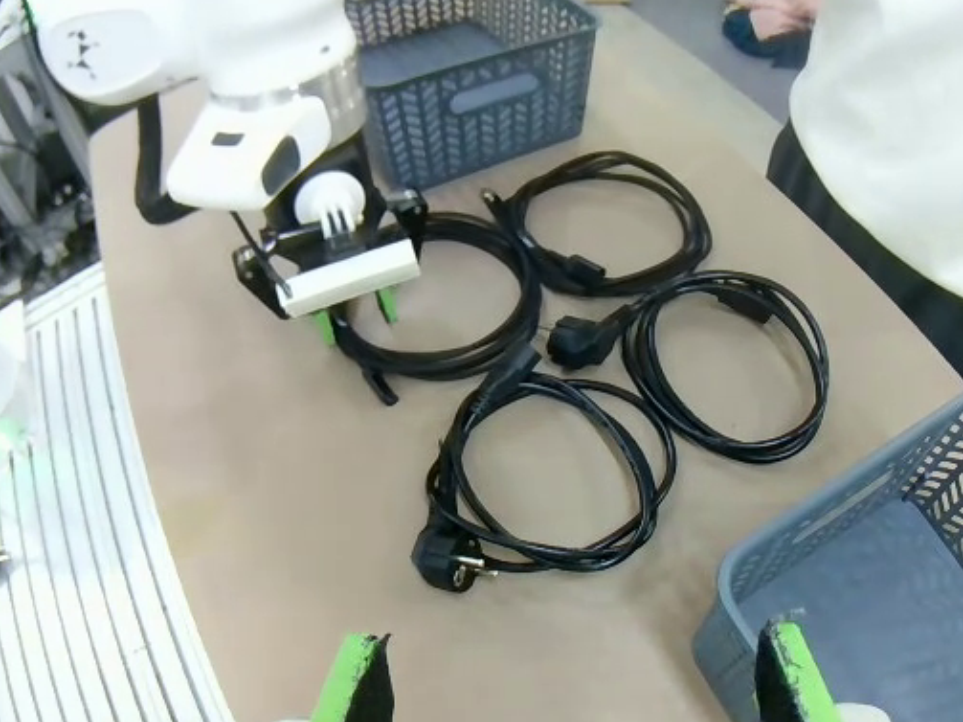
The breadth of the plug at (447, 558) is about 4.2 cm.
